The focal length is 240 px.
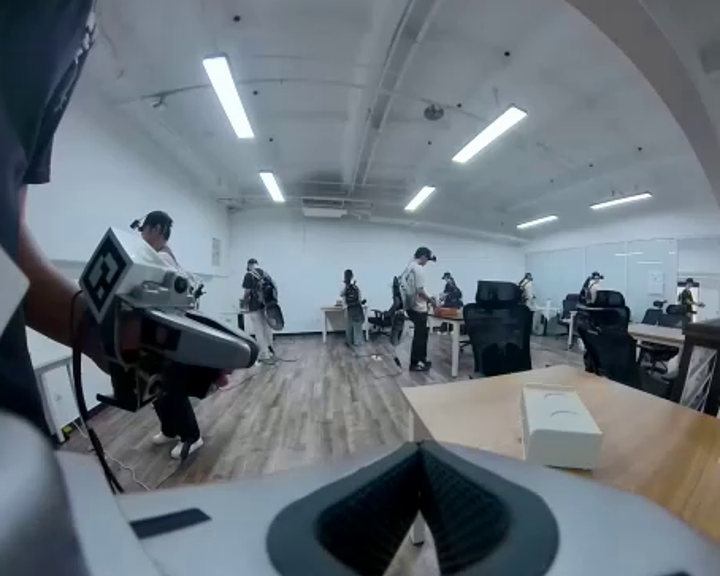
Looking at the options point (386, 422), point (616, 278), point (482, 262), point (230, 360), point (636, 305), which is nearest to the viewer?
point (230, 360)

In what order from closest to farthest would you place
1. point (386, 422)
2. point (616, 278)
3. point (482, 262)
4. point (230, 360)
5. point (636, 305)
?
1. point (230, 360)
2. point (386, 422)
3. point (636, 305)
4. point (616, 278)
5. point (482, 262)

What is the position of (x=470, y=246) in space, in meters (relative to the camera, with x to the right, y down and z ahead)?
(2.840, -1.153, 5.866)

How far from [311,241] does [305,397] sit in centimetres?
405.8

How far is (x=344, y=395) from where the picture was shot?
2473 millimetres

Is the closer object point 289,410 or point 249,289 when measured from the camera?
point 289,410

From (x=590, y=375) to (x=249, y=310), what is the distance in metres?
4.612

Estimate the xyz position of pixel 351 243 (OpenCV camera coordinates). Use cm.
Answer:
(-22.0, -105.8, 583.7)

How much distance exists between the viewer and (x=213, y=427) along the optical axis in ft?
6.080

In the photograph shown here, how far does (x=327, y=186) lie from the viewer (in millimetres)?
5406

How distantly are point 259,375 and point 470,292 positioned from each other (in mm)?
5046

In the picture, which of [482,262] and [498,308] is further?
[482,262]

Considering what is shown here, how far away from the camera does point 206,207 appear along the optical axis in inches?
185.21

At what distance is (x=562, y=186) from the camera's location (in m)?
4.210

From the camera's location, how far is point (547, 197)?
4834 millimetres

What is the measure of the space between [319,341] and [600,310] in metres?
4.930

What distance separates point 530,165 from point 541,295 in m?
3.423

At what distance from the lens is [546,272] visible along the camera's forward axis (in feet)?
17.135

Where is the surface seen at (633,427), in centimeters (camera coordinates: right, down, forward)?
(68.7, 34.7, 29.6)

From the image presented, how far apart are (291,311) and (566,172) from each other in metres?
6.882

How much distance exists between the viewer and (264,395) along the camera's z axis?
2.547 meters

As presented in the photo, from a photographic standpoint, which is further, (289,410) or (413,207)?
(413,207)

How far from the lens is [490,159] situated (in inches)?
156.99
